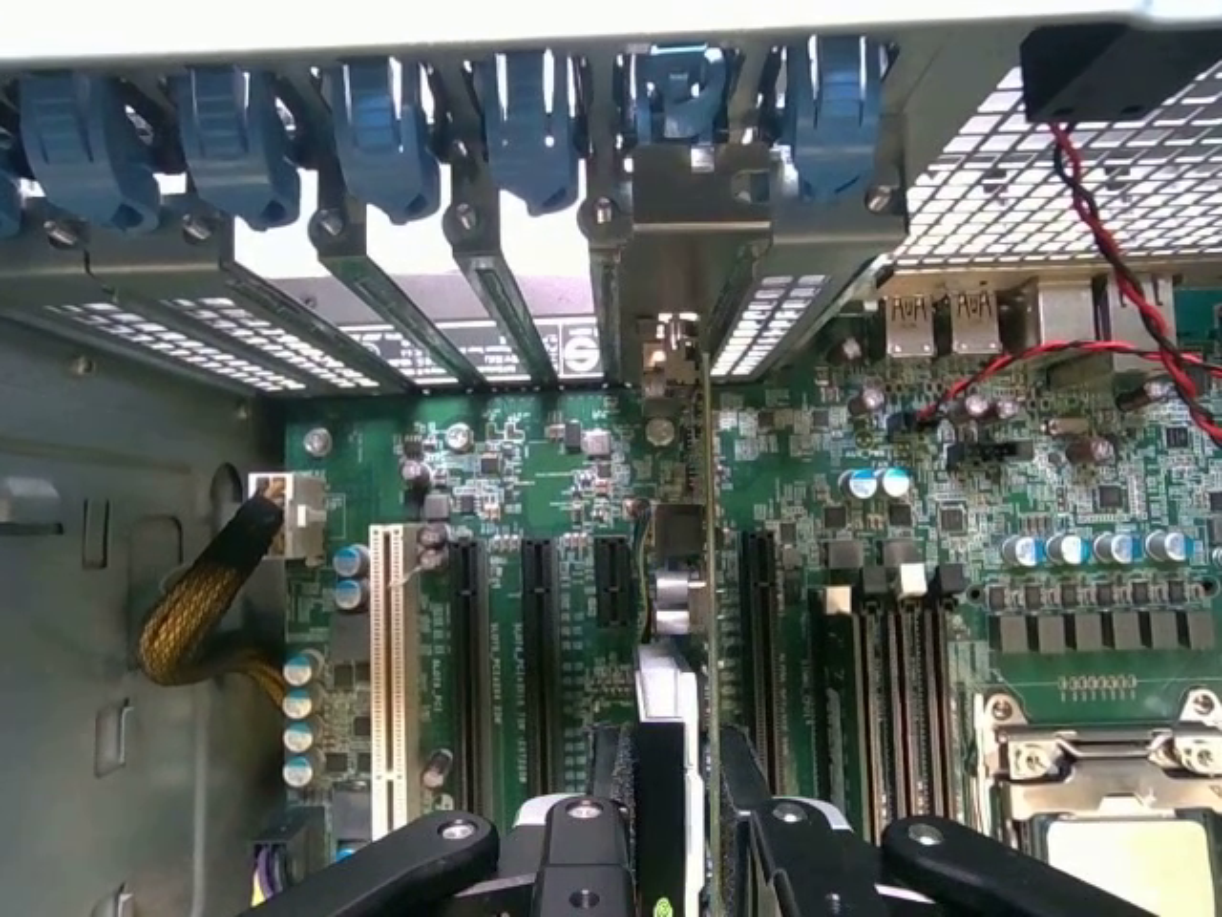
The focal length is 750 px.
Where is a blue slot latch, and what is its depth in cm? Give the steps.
Location: (527, 113)
Edge pixels: (487, 137), (569, 129)
Apparent span = sqrt((569 - 487)^2 + (137 - 129)^2) = 82 px
Actual span ≈ 1.1 cm
Distance = focal length * actual span / apparent span = 750 * 1.1 / 82 = 10.1 cm
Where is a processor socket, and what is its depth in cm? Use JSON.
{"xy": [1108, 822], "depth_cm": 20.1}
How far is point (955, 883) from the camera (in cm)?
8.2
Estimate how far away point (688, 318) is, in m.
0.15
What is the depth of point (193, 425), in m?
0.19
